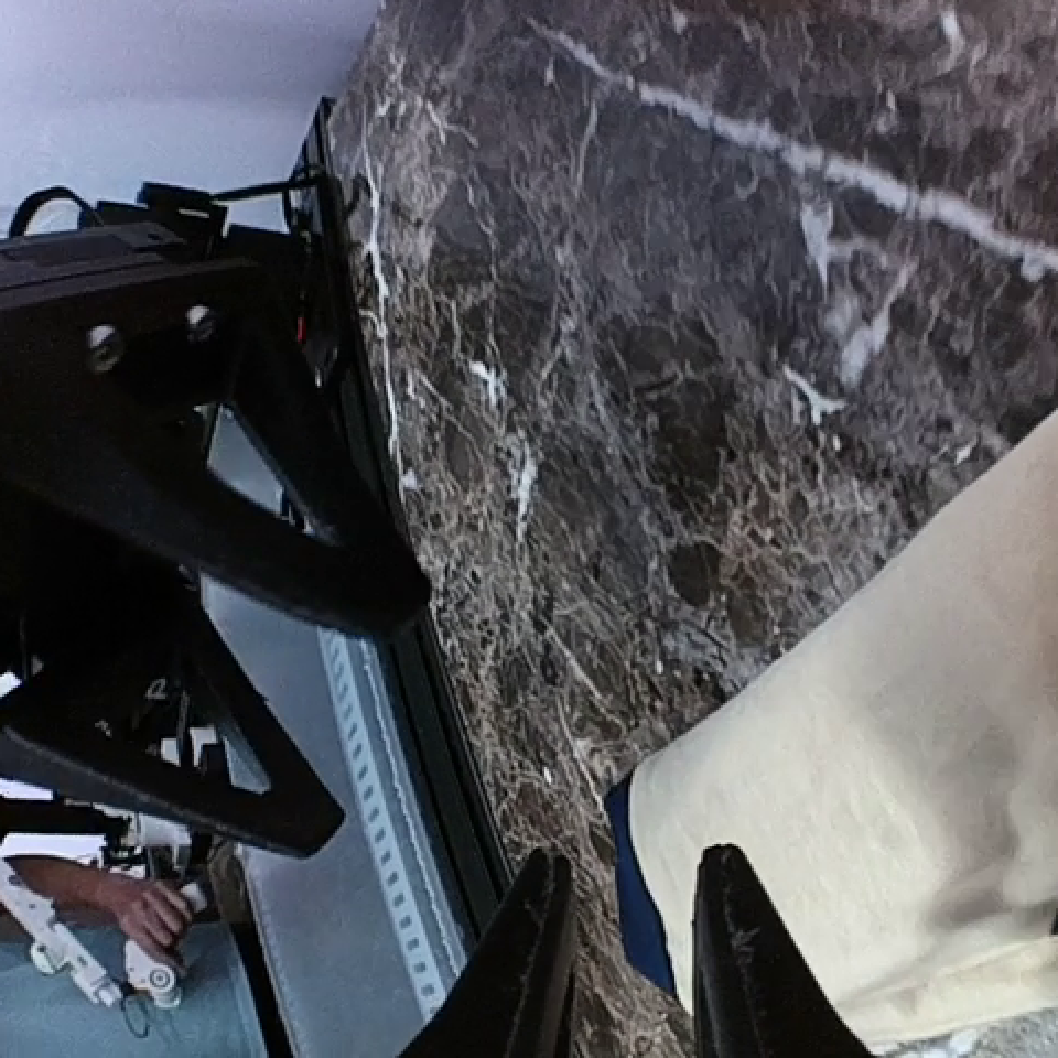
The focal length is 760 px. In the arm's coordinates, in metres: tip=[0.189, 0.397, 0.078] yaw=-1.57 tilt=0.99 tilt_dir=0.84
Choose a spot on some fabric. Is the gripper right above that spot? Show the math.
Fabric: pixel (922, 781)
Spot straight below the gripper: (812, 850)
Error right in the image ≈ 0.020 m
Error up in the image ≈ 0.014 m
Image right, in the arm's axes = (cos(yaw), sin(yaw)) = (cos(-1.57), sin(-1.57)) = (0.001, -1.000)
Image up, in the arm's axes = (-sin(yaw), cos(yaw)) = (1.000, 0.001)
Move = error right * image right + error up * image up = 0.020 * (0.001, -1.000) + 0.014 * (1.000, 0.001) = (0.014, -0.020) m
New position = tip + move = (0.189, 0.397) + (0.014, -0.020) = (0.203, 0.377) m
Distance to move = sqrt(0.014^2 + (-0.020)^2) = 0.024 m
Lined up (within 0.02 m)? 0.024 >= 0.02, so no
